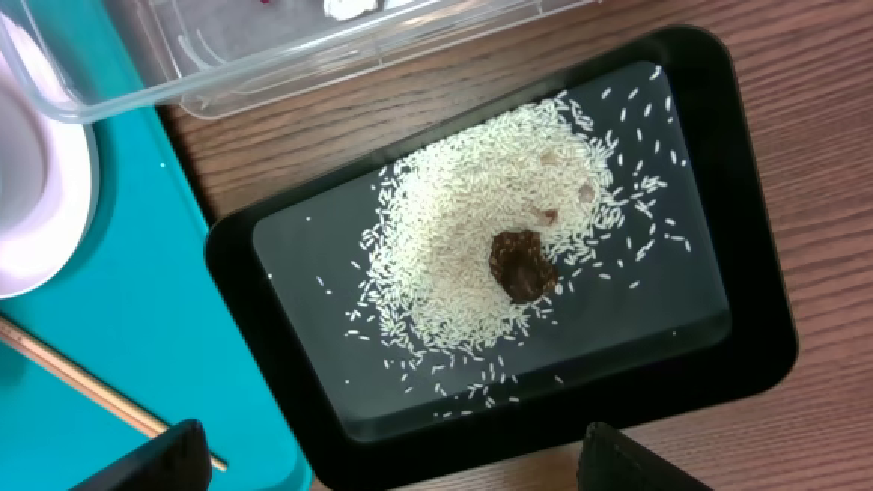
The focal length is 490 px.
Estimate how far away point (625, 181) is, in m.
0.27
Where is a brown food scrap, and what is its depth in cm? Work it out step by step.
Pixel: (521, 268)
Opposite edges: (505, 231), (536, 298)
Size in pixels = √((536 - 505)² + (298 - 231)²) = 74 px
Physical size ≈ 4.3 cm
Distance from the camera = focal length × physical size / size in pixels = 490 × 4.3 / 74 = 28.5 cm
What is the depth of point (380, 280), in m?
0.30
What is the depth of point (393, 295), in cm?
30.2
